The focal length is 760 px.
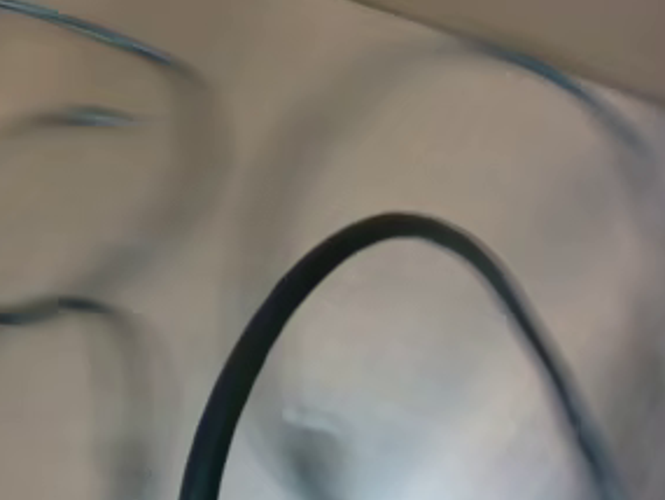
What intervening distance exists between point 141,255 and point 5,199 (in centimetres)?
10.0

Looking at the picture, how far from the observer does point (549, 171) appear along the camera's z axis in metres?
0.328

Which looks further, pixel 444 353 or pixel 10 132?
pixel 10 132

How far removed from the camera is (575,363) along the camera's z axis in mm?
303

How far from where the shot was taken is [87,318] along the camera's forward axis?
1.203 feet

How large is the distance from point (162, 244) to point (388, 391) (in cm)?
13.3

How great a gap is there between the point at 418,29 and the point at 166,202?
0.144 metres

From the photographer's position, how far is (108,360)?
1.168 ft

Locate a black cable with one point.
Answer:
(383, 234)

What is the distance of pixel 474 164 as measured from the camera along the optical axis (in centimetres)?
33.7

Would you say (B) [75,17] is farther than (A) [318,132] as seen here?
Yes

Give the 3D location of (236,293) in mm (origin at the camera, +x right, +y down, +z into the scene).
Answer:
(-45, 20, 349)

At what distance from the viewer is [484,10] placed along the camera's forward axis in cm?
32.6

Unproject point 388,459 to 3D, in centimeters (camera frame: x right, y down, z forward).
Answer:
(2.1, 8.4, 30.9)

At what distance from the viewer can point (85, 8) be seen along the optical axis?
1.411ft

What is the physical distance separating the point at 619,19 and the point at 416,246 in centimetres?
11.1

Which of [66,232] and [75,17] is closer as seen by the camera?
[66,232]

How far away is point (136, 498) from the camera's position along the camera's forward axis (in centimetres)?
33.2
